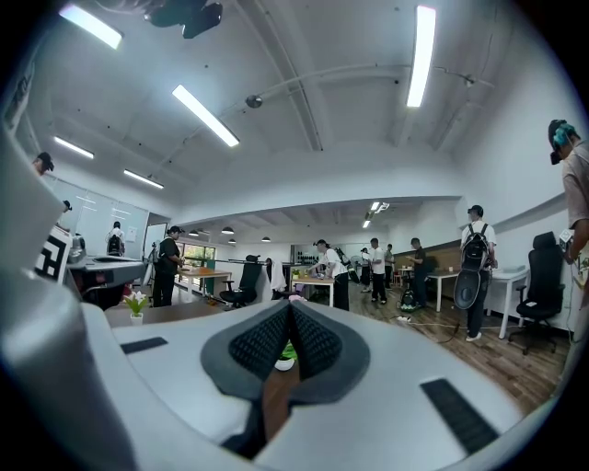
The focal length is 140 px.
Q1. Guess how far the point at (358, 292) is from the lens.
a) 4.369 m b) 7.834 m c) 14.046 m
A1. a)

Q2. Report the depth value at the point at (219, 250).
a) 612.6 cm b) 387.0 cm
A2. a)

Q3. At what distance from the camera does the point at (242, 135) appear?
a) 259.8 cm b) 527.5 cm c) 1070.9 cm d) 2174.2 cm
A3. a)

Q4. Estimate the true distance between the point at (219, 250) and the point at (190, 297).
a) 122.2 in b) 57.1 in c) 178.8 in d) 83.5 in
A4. c)

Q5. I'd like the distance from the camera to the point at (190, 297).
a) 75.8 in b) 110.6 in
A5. a)

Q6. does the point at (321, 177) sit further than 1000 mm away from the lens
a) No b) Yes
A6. b)

